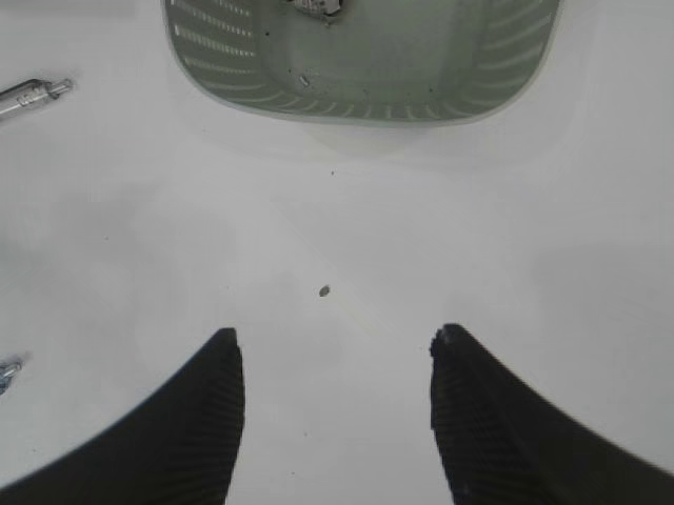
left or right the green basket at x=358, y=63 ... right
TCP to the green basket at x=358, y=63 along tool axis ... 7.9 in
